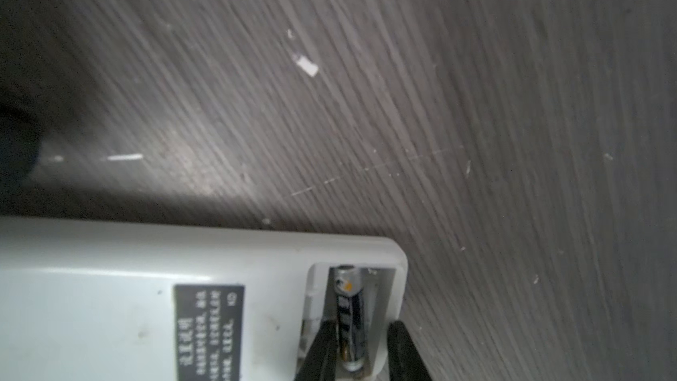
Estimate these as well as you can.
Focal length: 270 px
> Which direction, right or left, would the battery seen at (350, 306) need to go to end up on the other side of the black label seen at (209, 305) as seen by the camera?
Left
> Trimming the picture from its right side, which would disappear sooner: the battery seen at (350, 306) or the black label seen at (209, 305)?
The battery
